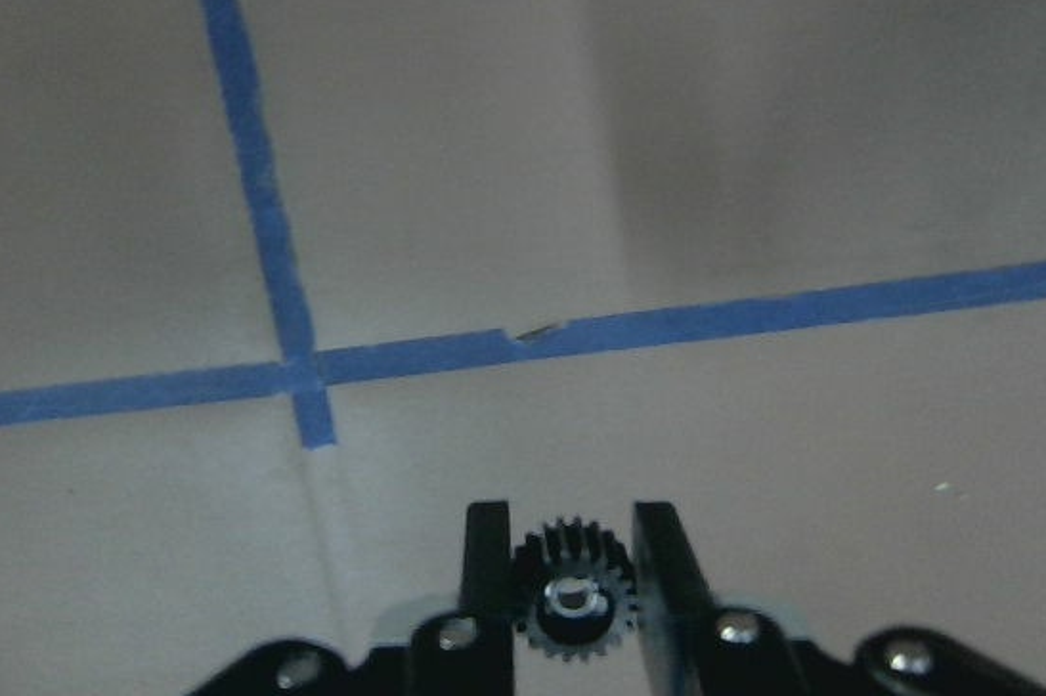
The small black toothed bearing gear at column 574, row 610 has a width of 1.7 cm.
